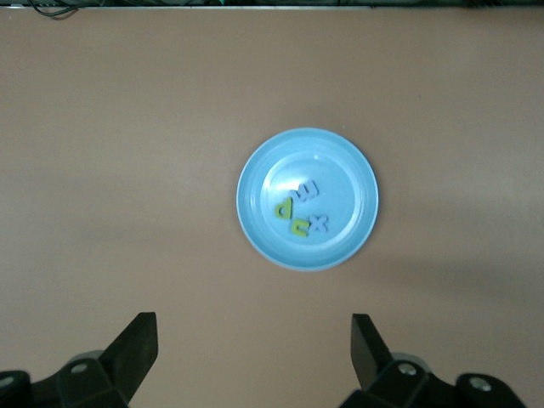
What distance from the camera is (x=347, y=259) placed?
482 mm

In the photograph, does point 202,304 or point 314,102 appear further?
point 202,304

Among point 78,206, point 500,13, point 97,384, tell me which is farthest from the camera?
point 78,206

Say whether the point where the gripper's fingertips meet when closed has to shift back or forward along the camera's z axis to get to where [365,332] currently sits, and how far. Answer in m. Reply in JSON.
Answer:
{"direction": "back", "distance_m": 0.035}

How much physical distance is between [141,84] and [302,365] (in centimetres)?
51.1

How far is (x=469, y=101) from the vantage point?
440mm

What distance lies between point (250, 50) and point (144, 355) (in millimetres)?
464

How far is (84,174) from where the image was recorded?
55.6cm

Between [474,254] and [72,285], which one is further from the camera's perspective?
[72,285]

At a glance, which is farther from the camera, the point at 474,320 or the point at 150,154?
the point at 150,154

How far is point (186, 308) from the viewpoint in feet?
1.754

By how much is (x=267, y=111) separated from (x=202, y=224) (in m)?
0.201

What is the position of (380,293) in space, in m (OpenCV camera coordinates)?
(0.153, 0.125, 0.476)

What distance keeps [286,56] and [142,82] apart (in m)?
0.235

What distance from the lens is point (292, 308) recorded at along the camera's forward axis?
50.1 centimetres

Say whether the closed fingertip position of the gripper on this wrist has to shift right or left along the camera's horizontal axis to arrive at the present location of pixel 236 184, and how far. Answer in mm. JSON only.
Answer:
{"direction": "left", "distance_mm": 48}

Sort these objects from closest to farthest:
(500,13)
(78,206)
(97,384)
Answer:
1. (97,384)
2. (500,13)
3. (78,206)

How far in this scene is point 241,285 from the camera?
51.4cm

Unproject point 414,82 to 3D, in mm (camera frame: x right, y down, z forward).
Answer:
(193, -172, 452)

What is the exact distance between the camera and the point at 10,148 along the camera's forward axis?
58.1 cm

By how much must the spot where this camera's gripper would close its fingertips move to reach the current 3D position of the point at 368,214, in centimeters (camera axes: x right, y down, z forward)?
(14.0, -5.3, 29.1)

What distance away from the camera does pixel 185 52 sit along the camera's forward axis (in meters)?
0.511

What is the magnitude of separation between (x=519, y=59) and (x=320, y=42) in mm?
261

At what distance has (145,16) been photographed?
521mm

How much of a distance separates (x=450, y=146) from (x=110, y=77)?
20.99 inches

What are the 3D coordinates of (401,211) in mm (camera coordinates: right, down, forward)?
(179, 5, 464)

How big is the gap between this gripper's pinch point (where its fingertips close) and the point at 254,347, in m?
0.386
